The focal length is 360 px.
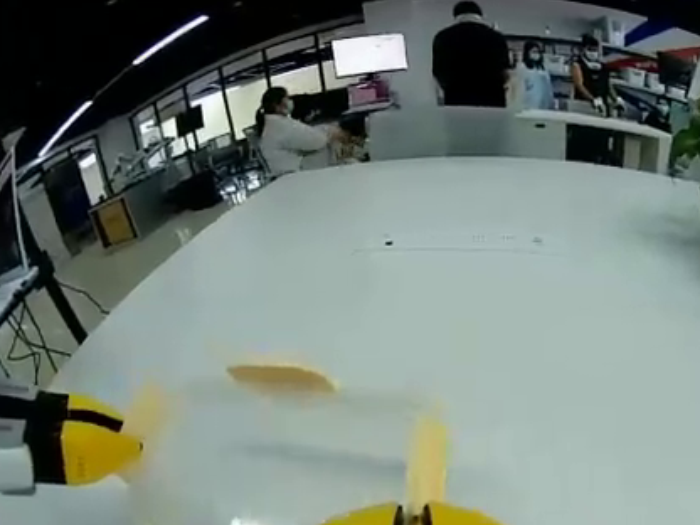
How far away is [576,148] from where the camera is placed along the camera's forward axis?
8.725 feet

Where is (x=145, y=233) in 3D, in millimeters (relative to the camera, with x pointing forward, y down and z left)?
(4003, -491, 2629)

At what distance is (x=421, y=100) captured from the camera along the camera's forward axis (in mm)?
3953

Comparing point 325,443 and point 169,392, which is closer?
point 325,443

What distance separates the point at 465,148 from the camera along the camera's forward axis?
98.8 cm

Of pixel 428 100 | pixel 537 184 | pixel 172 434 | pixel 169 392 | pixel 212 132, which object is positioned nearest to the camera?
pixel 172 434

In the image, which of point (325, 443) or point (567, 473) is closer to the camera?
point (567, 473)

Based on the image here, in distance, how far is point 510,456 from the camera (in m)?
0.187

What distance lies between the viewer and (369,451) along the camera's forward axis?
0.218 m

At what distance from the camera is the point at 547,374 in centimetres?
23.9

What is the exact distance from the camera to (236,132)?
16.796 feet

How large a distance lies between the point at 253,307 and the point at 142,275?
9.364 ft

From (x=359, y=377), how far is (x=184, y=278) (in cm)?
42.3

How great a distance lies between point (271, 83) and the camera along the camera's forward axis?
4735 millimetres

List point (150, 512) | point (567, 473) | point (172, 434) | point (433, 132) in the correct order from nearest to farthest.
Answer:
point (567, 473)
point (150, 512)
point (172, 434)
point (433, 132)

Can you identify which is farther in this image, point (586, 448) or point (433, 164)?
point (433, 164)

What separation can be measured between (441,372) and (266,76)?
5.495 meters

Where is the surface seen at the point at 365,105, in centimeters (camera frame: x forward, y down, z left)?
(282.6, -135.9, -8.8)

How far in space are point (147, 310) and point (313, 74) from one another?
16.185ft

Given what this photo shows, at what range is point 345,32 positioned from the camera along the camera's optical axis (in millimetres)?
4159

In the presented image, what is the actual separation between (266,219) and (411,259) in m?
0.392

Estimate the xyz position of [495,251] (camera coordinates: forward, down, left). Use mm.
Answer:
(428, -18, -185)

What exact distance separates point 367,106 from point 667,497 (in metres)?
3.085
